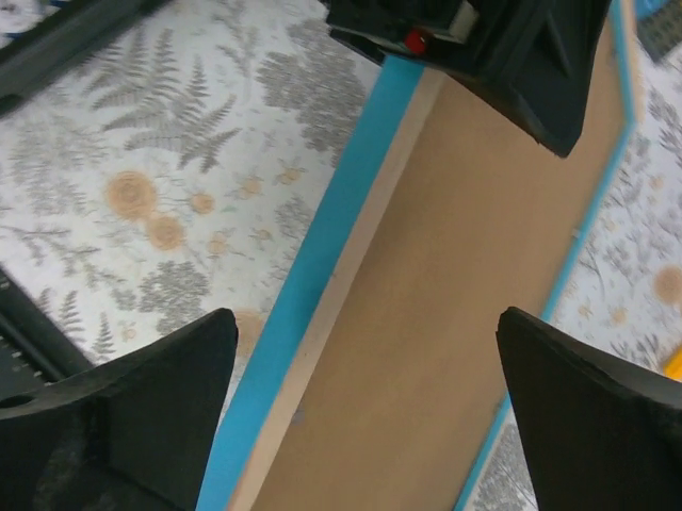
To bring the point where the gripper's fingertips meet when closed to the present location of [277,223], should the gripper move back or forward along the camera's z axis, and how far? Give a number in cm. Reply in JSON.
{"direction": "forward", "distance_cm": 25.8}

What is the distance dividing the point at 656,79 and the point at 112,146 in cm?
51.3

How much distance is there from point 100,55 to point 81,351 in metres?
0.24

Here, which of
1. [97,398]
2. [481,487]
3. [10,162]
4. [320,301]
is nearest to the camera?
[97,398]

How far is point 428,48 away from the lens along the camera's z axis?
0.461 ft

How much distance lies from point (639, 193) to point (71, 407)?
514mm

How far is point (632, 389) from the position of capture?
0.254 feet

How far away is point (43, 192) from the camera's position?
0.39 m

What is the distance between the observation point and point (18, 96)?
1.196 feet

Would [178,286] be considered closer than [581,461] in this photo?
No

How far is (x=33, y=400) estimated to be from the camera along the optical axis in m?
0.08

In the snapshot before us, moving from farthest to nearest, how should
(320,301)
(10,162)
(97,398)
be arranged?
(10,162), (320,301), (97,398)

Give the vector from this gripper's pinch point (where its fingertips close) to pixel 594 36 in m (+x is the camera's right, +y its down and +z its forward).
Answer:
(0.079, -0.096, 0.005)

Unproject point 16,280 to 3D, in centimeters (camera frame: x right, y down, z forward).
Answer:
(-26.3, 2.1, 38.7)

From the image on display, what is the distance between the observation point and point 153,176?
0.39 m

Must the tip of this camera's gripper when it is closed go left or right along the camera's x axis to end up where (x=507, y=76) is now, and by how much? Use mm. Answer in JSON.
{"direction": "right", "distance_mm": 39}

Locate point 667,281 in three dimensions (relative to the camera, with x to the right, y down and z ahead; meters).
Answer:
(0.340, 0.027, 0.455)

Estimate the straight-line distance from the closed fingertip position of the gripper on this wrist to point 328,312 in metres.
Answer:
0.02

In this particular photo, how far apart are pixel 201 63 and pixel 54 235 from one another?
18.6cm

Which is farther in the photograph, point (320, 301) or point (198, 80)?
point (198, 80)

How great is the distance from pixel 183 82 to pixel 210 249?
14.1 cm

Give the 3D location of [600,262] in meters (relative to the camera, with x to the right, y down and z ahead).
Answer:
(0.261, 0.007, 0.445)

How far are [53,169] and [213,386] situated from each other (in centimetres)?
33.9

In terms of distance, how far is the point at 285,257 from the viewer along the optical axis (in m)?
0.41

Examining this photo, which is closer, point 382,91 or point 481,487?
point 382,91

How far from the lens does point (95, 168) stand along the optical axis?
388mm

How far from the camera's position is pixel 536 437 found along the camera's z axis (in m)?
0.11
